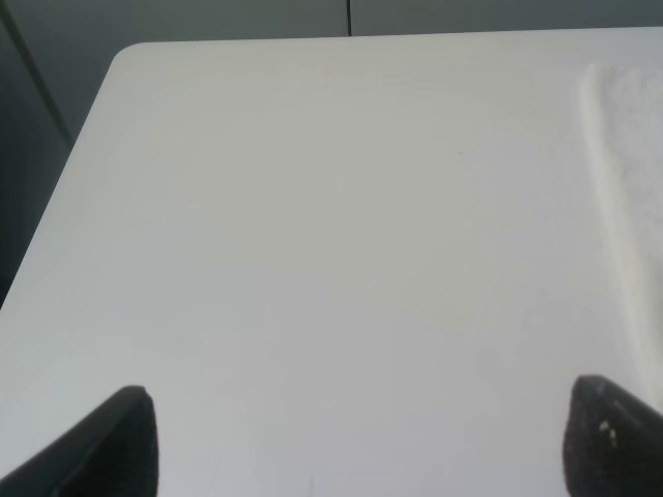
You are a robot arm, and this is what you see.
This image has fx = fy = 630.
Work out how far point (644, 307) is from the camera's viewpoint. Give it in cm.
40.5 centimeters from the camera.
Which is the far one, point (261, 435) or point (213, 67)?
Point (213, 67) is the farther one.
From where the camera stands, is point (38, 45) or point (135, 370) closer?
Point (135, 370) is closest.
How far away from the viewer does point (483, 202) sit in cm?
About 47.8 centimeters from the camera.
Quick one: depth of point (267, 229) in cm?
47.0 centimeters, roughly.
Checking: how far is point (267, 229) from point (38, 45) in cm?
Somewhere around 41.5 centimeters.
